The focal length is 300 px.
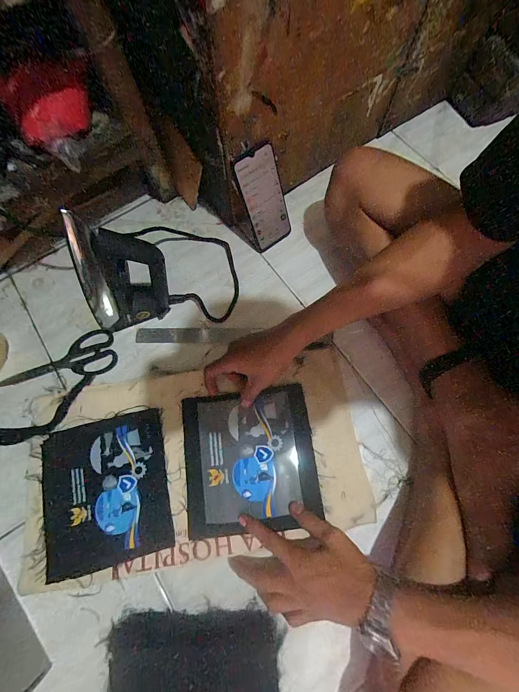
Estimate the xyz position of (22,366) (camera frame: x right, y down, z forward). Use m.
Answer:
(-0.376, 0.033, 0.480)

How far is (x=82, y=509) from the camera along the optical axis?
0.396m

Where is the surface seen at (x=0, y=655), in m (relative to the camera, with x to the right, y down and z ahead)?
(-0.293, 0.350, 0.342)

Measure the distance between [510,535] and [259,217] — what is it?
51.4 cm

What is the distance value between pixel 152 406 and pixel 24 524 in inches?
8.74

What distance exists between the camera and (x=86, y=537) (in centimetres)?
38.5

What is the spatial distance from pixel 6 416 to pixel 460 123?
0.969m

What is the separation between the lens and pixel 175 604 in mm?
382

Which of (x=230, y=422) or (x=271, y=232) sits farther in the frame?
(x=271, y=232)

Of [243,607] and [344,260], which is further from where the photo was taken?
[344,260]

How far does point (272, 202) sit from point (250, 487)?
42.7 centimetres

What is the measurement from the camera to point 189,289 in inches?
20.15

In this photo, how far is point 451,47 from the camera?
1.625ft

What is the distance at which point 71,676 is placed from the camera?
0.357 metres

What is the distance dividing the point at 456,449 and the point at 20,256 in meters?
0.721

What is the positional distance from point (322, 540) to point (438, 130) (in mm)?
760

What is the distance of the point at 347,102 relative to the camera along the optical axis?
47.0 centimetres

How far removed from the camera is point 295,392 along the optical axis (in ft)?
1.437

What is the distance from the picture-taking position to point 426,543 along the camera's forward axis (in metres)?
0.349

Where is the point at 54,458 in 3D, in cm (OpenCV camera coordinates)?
(-28.6, 15.7, 42.1)

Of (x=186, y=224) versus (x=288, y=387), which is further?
(x=186, y=224)
